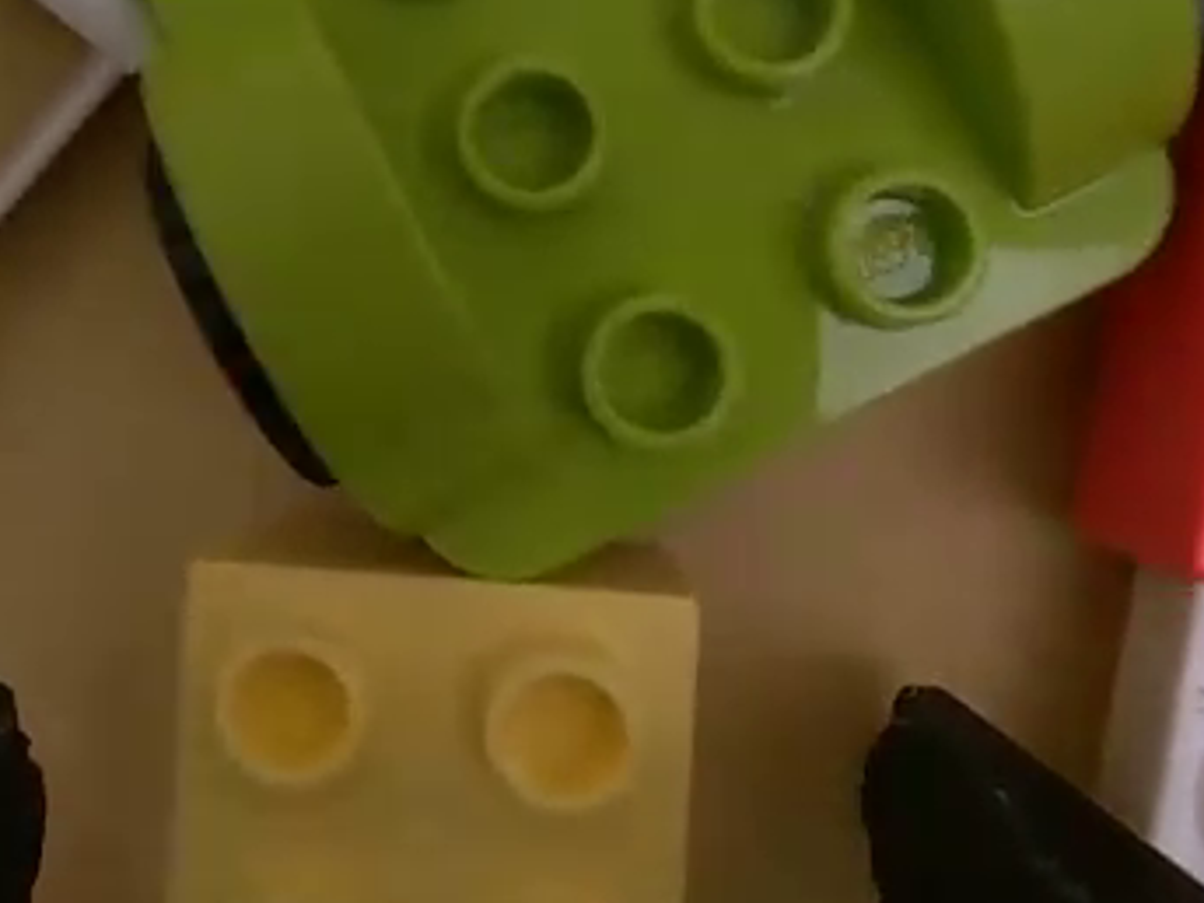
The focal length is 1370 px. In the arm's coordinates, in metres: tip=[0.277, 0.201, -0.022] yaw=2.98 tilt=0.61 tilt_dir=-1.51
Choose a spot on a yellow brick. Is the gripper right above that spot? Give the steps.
Yellow brick: at (435, 813)
Spot straight below the gripper: (446, 764)
Gap right in the picture ≈ 0.000 m
Gap up in the picture ≈ -0.001 m
Picture right, in the arm's axes = (cos(yaw), sin(yaw)) = (cos(2.98), sin(2.98)) = (-0.987, 0.161)
Picture up, in the arm's axes = (-sin(yaw), cos(yaw)) = (-0.161, -0.987)
Move = gap right · picture right + gap up · picture up = 0.000 · (-0.987, 0.161) + (-0.001) · (-0.161, -0.987) = (0.000, 0.001) m
New position = tip + move = (0.277, 0.201) + (0.000, 0.001) = (0.277, 0.202) m
Length of the move = √(0.000² + 0.001²) = 0.001 m
Lined up (within 0.02 m)? 0.001 < 0.02, so yes
